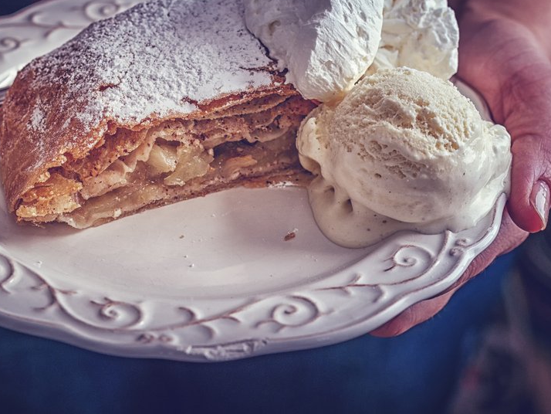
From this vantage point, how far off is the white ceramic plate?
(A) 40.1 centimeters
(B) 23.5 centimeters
A

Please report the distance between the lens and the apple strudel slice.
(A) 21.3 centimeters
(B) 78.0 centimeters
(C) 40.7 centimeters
C

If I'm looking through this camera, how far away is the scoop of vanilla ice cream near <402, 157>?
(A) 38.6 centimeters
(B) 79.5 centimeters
A

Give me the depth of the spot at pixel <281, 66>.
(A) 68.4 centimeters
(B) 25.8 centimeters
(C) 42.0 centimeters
C

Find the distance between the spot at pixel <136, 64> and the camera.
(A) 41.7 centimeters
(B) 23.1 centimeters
A

